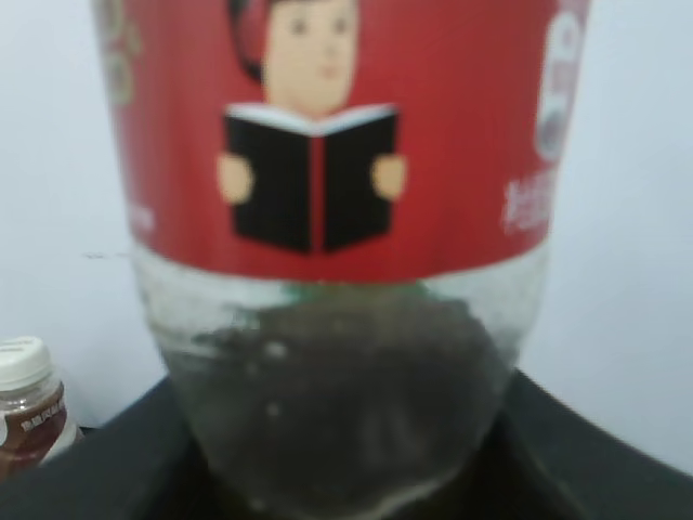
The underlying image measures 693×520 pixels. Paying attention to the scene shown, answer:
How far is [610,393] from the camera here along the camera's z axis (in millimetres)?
401

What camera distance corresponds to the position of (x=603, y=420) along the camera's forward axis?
1.344 ft
